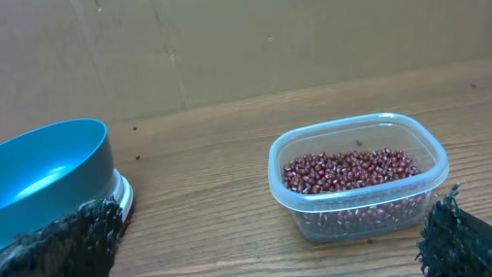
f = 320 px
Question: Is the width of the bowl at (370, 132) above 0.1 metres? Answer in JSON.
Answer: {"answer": true}

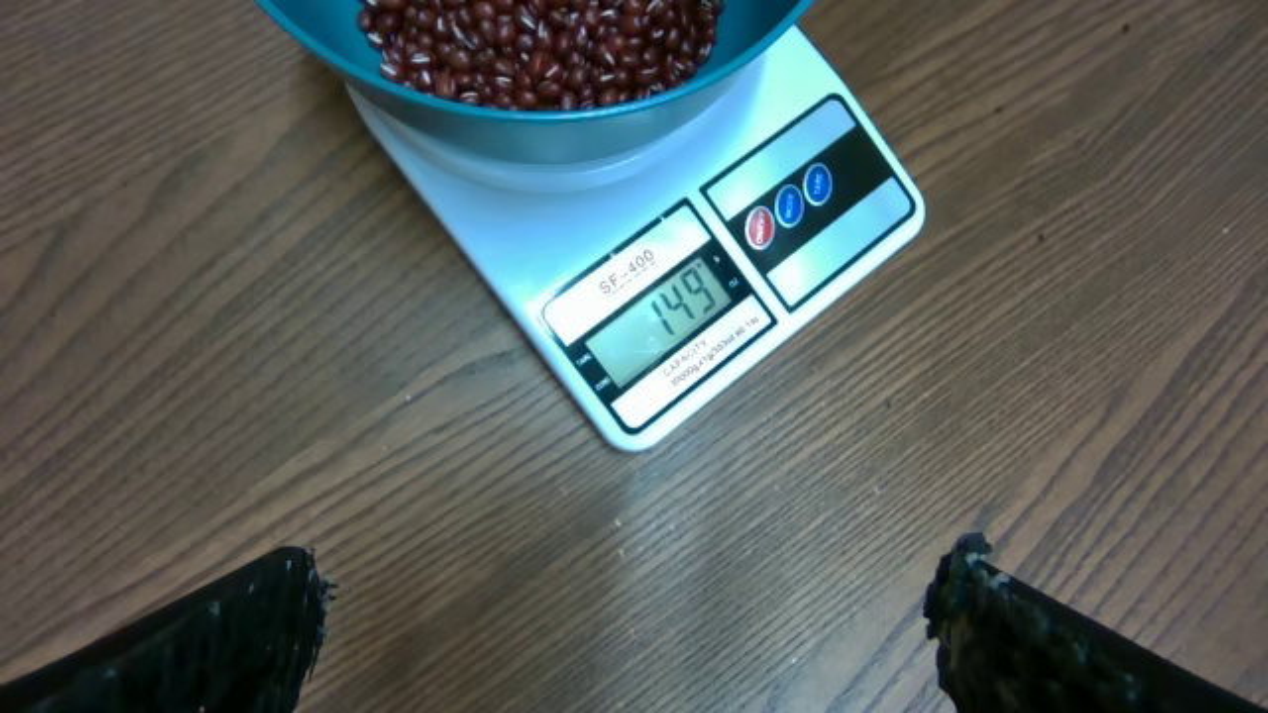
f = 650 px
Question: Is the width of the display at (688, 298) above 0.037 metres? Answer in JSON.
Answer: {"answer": false}

